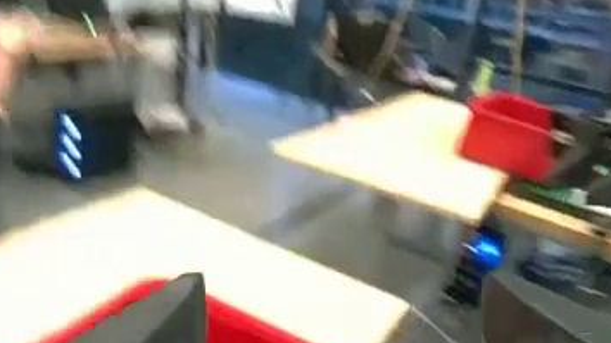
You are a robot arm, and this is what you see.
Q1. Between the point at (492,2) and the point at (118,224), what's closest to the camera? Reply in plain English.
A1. The point at (118,224) is nearer.

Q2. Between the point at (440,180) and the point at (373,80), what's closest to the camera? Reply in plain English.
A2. The point at (440,180) is nearer.

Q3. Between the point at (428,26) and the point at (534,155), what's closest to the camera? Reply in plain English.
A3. The point at (534,155) is nearer.

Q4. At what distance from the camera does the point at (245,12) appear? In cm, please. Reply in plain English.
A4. The camera is 495 centimeters from the point at (245,12).

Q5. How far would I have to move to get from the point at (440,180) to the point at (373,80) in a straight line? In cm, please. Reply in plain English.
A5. About 240 centimeters apart.

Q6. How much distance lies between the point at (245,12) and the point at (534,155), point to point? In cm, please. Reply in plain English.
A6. About 326 centimeters, straight-line.

